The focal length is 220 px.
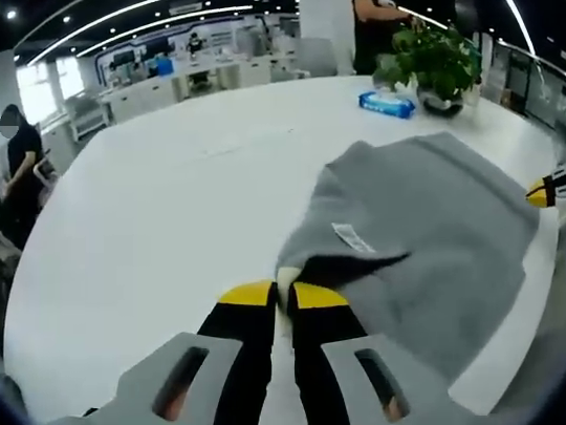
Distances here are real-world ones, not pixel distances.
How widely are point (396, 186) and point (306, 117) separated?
0.346 meters

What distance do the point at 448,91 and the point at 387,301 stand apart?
645 millimetres

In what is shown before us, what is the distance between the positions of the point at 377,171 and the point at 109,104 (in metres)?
2.554

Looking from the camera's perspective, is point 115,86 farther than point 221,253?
Yes

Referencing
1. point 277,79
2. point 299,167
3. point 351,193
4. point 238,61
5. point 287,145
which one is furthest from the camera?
point 277,79

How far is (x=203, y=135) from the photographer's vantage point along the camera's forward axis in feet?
1.642

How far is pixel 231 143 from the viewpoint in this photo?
0.452 m

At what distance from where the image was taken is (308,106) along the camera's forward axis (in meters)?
0.610

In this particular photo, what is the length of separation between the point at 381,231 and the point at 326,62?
2.403 m

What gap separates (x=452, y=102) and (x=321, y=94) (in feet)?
1.529

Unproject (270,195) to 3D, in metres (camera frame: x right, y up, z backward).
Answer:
(-0.017, 0.024, -0.314)

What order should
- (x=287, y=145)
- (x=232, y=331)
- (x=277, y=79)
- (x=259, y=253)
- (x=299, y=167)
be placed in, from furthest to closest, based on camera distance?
1. (x=277, y=79)
2. (x=287, y=145)
3. (x=299, y=167)
4. (x=259, y=253)
5. (x=232, y=331)

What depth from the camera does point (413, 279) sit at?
181mm

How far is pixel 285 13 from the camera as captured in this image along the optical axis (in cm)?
391.2

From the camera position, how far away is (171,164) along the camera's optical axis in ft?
1.342

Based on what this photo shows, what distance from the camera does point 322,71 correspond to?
2026 millimetres

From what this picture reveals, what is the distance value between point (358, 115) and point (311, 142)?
216 millimetres

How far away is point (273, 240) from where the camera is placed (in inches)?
10.03

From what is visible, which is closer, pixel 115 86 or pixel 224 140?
pixel 224 140

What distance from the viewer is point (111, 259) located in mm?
235

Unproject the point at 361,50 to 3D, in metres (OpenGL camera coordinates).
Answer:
(0.575, 1.137, -1.216)

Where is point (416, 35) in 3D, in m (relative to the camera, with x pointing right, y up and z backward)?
(0.438, 0.547, -0.441)

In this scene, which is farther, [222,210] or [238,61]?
[238,61]
